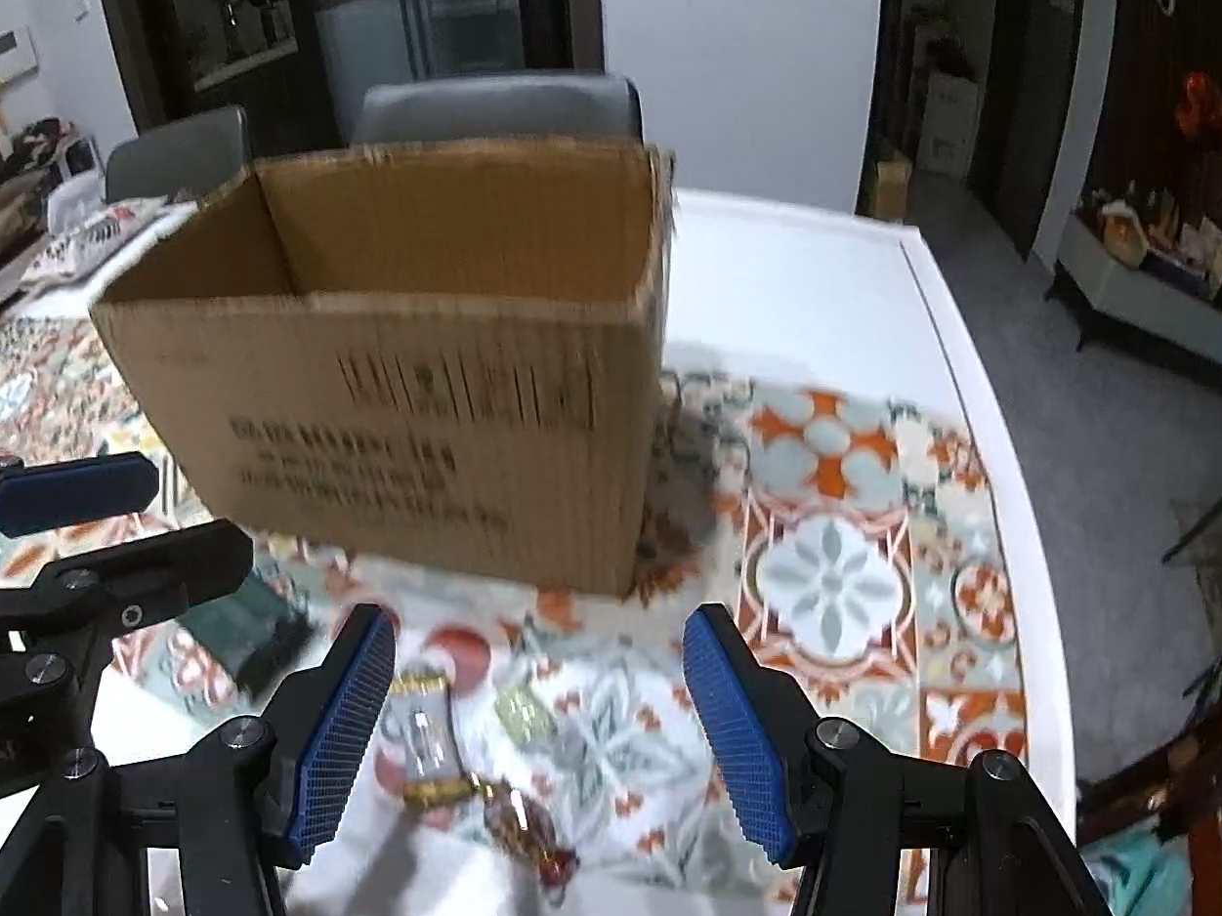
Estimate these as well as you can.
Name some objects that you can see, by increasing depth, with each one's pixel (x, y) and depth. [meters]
- cardboard box: [444, 355], 0.172 m
- wrapped candy: [516, 820], 0.198 m
- wrapped candy: [419, 701], 0.234 m
- gray chair: [591, 105], 0.587 m
- gray chair: [198, 153], 0.787 m
- cardboard box: [888, 177], 1.097 m
- cardboard box: [948, 131], 2.342 m

